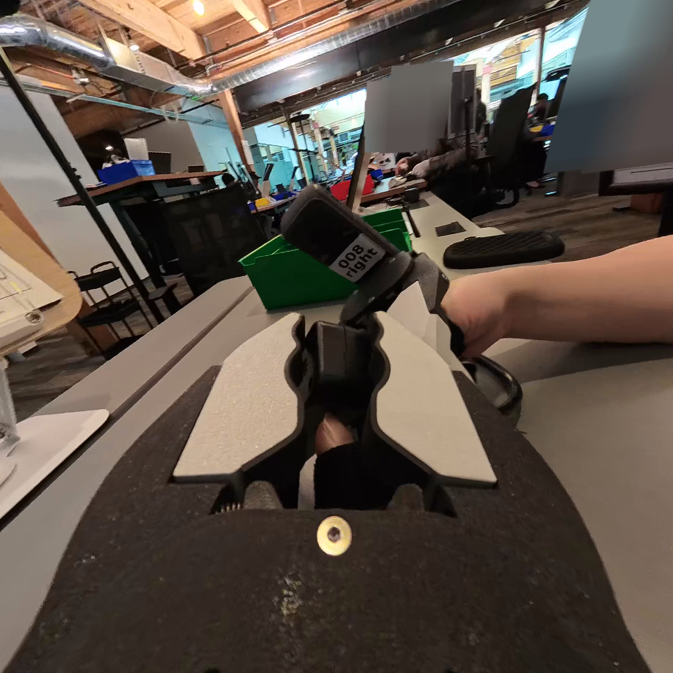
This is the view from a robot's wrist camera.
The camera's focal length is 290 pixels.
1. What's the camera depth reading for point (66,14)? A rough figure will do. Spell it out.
three hundred forty-three centimetres
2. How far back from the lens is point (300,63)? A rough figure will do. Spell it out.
four hundred ninety-three centimetres
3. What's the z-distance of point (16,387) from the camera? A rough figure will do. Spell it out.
two hundred forty-six centimetres
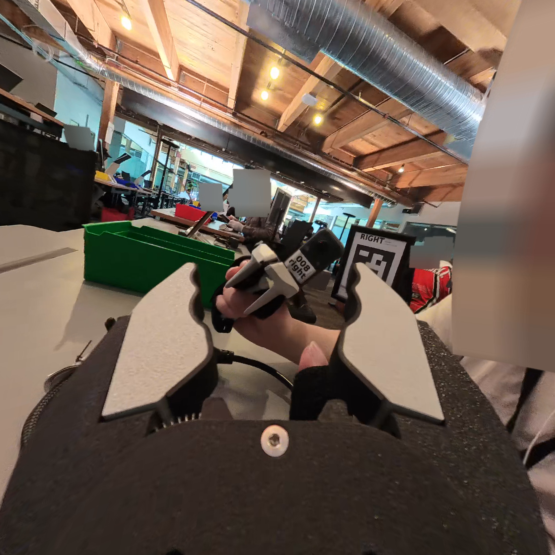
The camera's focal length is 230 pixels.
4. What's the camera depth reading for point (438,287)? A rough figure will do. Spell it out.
one hundred seventy-nine centimetres
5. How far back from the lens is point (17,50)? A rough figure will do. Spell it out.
four hundred fifty-four centimetres
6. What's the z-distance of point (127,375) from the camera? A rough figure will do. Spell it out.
seven centimetres
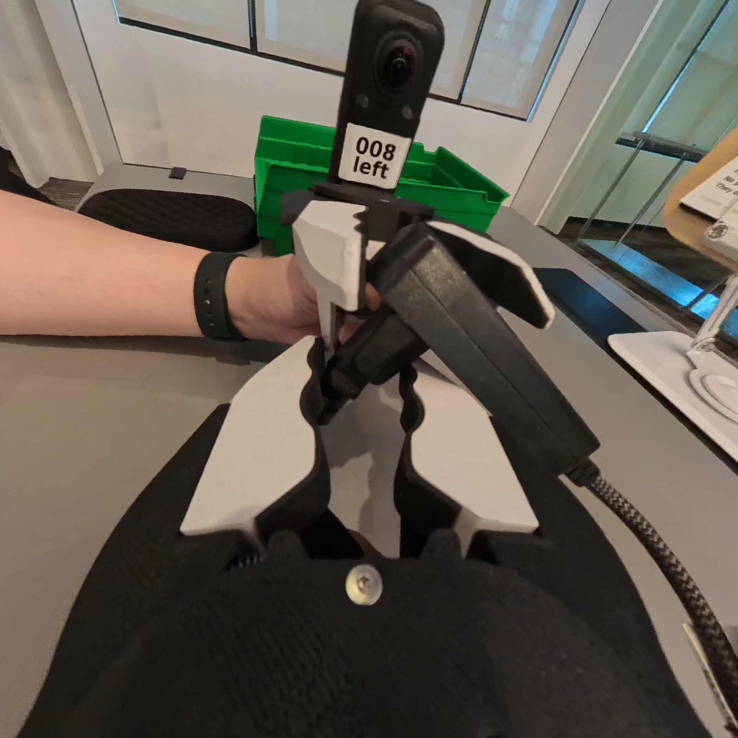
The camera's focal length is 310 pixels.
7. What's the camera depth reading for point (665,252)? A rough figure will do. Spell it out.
three hundred forty-one centimetres
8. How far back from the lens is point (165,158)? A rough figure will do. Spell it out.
two hundred seventeen centimetres
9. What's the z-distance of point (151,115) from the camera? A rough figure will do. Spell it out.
two hundred centimetres
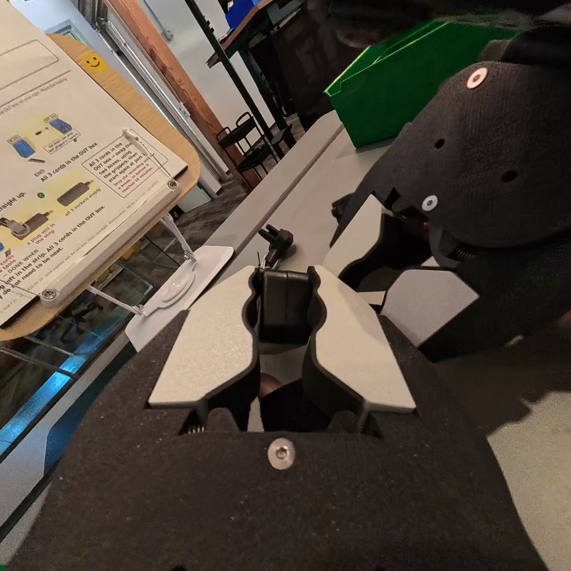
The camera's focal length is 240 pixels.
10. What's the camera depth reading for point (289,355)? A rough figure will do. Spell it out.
twenty-two centimetres
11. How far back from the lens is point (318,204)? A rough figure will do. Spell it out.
thirty-seven centimetres
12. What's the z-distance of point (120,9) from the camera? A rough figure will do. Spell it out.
two hundred three centimetres
